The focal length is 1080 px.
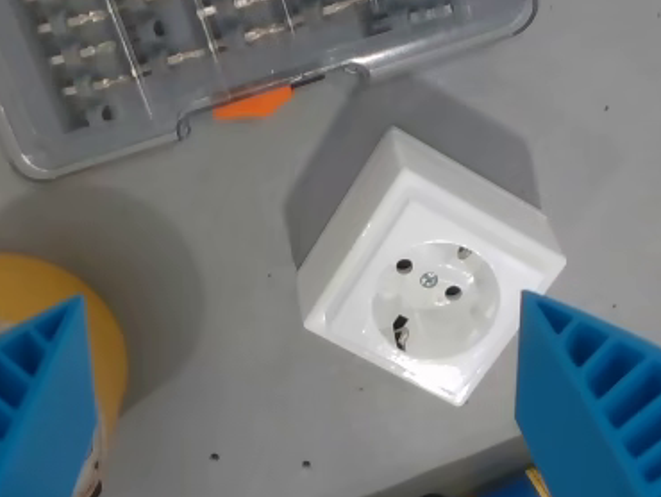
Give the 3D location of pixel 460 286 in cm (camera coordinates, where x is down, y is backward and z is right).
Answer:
(1.3, -35.4, 4.2)

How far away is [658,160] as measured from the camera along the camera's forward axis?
14.76 inches

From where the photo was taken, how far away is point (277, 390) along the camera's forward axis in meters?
0.405

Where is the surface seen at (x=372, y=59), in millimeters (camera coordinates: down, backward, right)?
(-59, -342, 13)

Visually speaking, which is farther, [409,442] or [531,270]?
[409,442]

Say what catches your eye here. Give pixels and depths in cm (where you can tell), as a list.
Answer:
- clear plastic bit case [206,4]
- white socket [433,267]: 35.0 cm

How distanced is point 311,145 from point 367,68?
3.7cm

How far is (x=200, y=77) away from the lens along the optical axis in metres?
0.340

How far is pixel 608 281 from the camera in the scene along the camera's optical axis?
0.392 metres

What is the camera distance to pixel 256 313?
392 millimetres

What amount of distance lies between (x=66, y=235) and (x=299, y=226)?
8.1cm

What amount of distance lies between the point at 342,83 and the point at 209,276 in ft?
0.274

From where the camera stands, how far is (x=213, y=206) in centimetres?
37.5

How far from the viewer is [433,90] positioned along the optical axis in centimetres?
36.3

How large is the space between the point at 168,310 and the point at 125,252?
0.027 m

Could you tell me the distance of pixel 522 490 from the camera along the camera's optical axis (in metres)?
0.402

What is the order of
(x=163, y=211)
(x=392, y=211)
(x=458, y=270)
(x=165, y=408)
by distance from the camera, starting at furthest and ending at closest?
(x=165, y=408) → (x=163, y=211) → (x=458, y=270) → (x=392, y=211)

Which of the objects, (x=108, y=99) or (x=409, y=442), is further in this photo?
(x=409, y=442)
